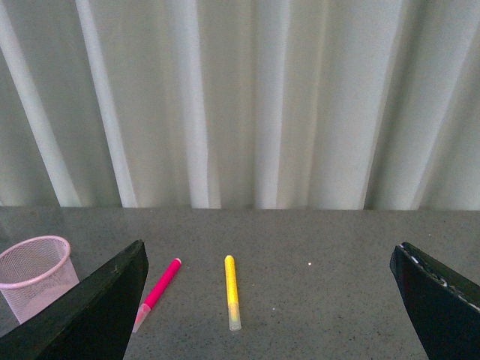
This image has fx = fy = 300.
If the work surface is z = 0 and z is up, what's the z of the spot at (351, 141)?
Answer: 150 mm.
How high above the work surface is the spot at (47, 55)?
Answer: 309 mm.
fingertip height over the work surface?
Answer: 286 mm.
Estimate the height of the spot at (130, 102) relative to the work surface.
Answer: 229 mm.
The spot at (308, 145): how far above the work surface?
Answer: 130 mm.
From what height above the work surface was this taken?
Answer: 353 mm.
